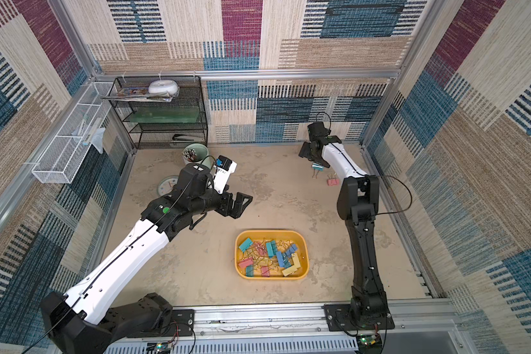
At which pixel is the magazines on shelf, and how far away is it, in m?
(124, 93), 0.927 m
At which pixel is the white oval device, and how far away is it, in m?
(160, 87), 0.905 m
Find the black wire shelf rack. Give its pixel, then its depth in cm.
(158, 112), 101.1 cm
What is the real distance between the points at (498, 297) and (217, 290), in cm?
77.0
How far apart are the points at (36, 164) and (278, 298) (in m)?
0.804
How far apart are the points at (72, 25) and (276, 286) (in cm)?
109.2
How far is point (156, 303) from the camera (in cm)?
65.0
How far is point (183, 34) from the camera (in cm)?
84.9
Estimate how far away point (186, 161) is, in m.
0.970
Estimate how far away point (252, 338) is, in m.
0.730
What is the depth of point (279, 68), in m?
0.959
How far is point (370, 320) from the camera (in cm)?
69.0
